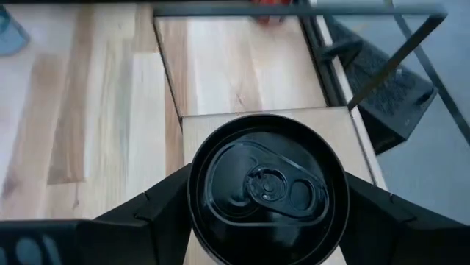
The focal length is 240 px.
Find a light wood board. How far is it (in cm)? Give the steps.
Location: (242, 69)
Edges: (169, 67), (310, 58)
Span in pixels = √((310 − 169)² + (67 − 58)²) = 141 px
Real span ≈ 21.6 cm
Depth = focal length × real span ÷ span in pixels = 240 × 21.6 ÷ 141 = 36.8 cm
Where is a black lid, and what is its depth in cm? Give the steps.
Location: (266, 177)
Edges: (188, 189), (346, 189)
Span in pixels = 346 − 188 = 158 px
Real span ≈ 5.6 cm
Depth = focal length × real span ÷ span in pixels = 240 × 5.6 ÷ 158 = 8.5 cm
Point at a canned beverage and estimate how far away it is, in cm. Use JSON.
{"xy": [13, 35], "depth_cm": 31.5}
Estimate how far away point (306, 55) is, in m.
0.377
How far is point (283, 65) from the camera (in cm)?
36.4
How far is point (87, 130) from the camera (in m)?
0.295
